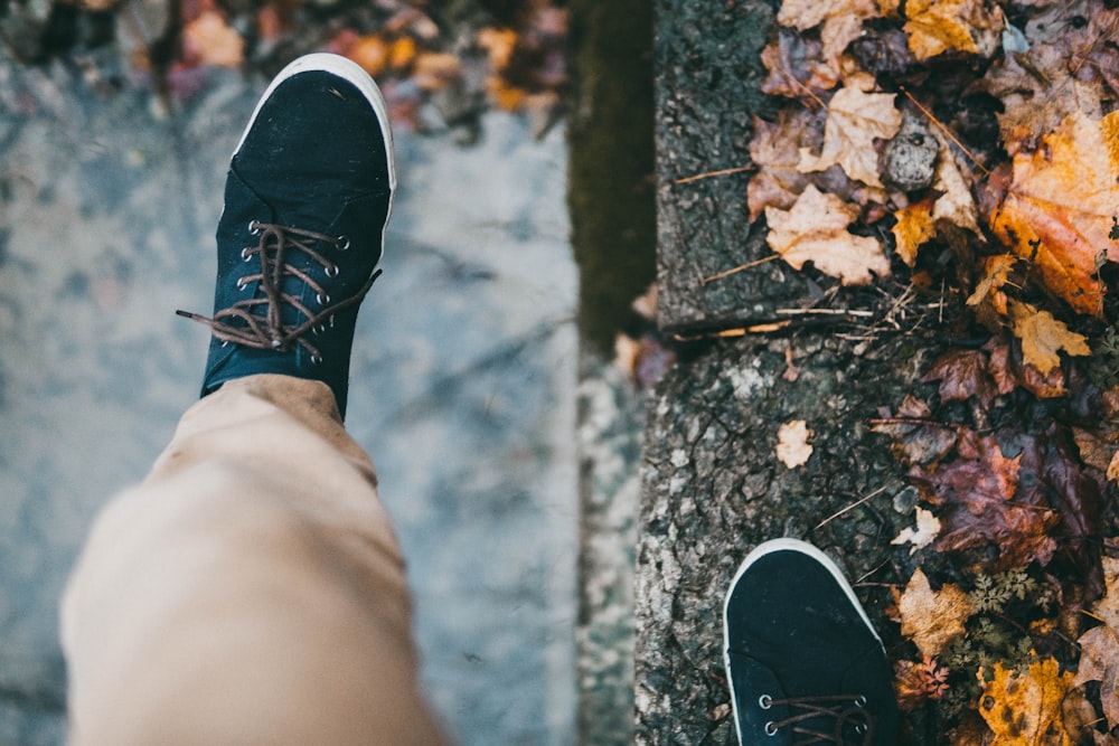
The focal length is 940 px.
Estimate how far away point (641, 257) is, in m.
0.65
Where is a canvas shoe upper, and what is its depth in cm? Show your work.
Pixel: (300, 225)
Endpoints: (273, 373), (337, 57)
Apparent span = sqrt((337 - 273)^2 + (373 - 57)^2) = 322 px
Physical span: about 20.2 cm
Depth = focal length * physical span / apparent span = 940 * 20.2 / 322 = 59.0 cm
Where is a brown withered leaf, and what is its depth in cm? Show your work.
Pixel: (987, 504)
Endpoints: (941, 462), (1046, 564)
Apparent span = sqrt((1046 - 941)^2 + (564 - 462)^2) = 146 px
Physical span: about 8.3 cm
Depth = focal length * physical span / apparent span = 940 * 8.3 / 146 = 53.4 cm
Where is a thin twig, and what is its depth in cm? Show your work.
Pixel: (946, 131)
Endpoints: (902, 87), (989, 175)
Apparent span = sqrt((989 - 902)^2 + (175 - 87)^2) = 124 px
Physical span: about 7.2 cm
Depth = focal length * physical span / apparent span = 940 * 7.2 / 124 = 54.6 cm
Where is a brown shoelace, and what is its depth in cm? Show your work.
Pixel: (274, 296)
Endpoints: (223, 341), (344, 236)
Apparent span = sqrt((344 - 223)^2 + (341 - 236)^2) = 160 px
Physical span: about 9.5 cm
Depth = focal length * physical span / apparent span = 940 * 9.5 / 160 = 55.8 cm
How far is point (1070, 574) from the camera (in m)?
0.53
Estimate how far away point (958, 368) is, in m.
0.54
